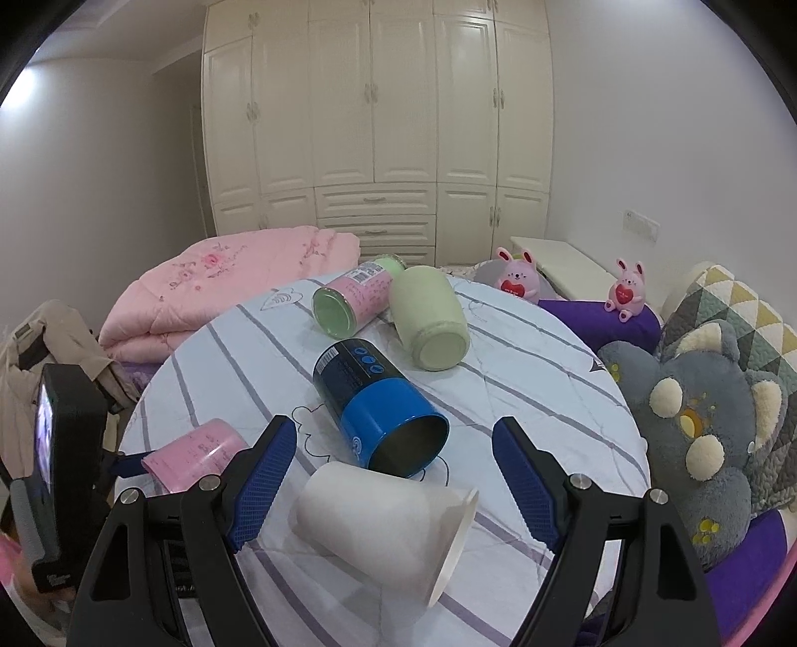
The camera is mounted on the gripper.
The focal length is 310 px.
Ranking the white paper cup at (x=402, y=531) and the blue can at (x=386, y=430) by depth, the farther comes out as the blue can.
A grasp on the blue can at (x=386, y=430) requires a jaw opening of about 5.8cm.
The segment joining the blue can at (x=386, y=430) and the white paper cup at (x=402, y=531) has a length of 6.6cm.
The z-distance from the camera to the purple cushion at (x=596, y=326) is 65.3cm.
